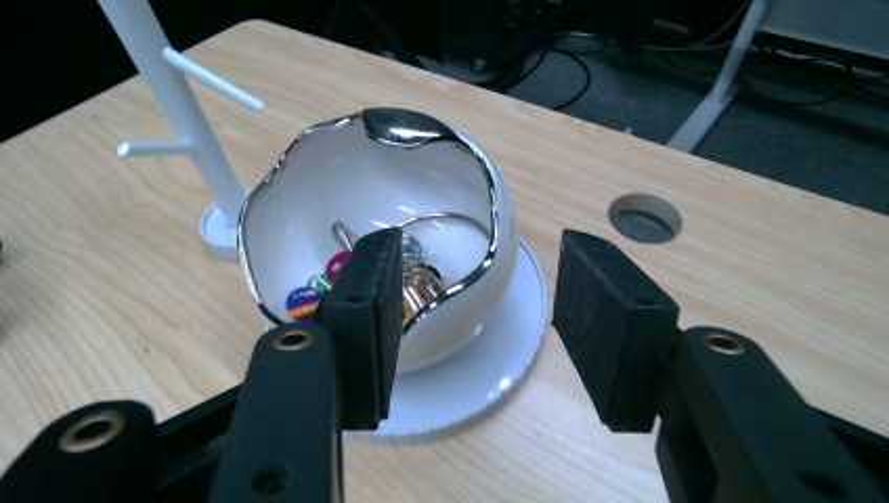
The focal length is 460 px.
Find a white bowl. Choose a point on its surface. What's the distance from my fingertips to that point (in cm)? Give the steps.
Where the fingertips would meet: at (479, 277), depth: about 11.2 cm
White bowl: at (378, 170), depth: about 26.3 cm
Ahead = object depth - fingertip depth = 26.3 - 11.2 = 15.1 cm
Right of the fingertips: about -4.6 cm
Down from the fingertips: about -5.3 cm
Straight-line distance = sqrt(ahead^2 + right^2 + down^2) = sqrt(15.1^2 + (-4.6)^2 + (-5.3)^2) = 16.7 cm
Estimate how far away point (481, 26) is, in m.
1.50
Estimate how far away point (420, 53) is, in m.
1.64
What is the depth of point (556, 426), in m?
0.23
